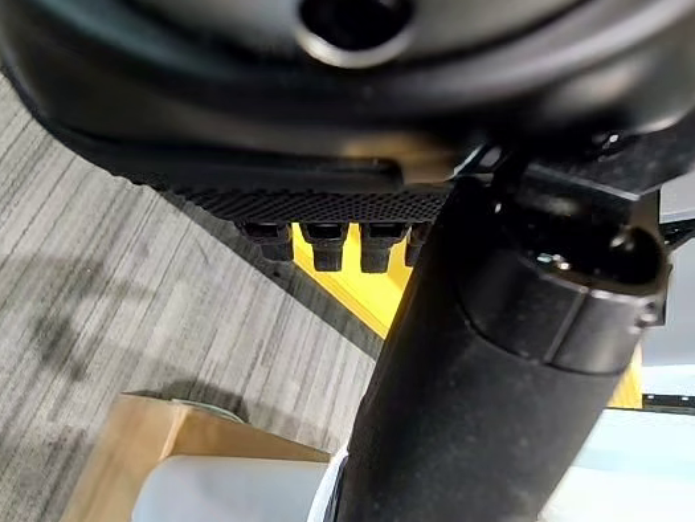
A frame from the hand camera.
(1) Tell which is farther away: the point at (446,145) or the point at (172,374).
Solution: point at (172,374)
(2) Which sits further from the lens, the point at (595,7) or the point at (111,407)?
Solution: point at (111,407)
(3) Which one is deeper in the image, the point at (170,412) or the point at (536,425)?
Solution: point at (170,412)
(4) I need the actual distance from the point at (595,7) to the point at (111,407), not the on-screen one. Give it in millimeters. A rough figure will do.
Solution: 674
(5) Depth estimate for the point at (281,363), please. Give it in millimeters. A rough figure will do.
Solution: 792
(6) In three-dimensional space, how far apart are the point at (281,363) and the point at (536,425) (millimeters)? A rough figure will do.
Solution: 768
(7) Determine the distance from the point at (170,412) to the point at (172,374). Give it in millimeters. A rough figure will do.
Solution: 148
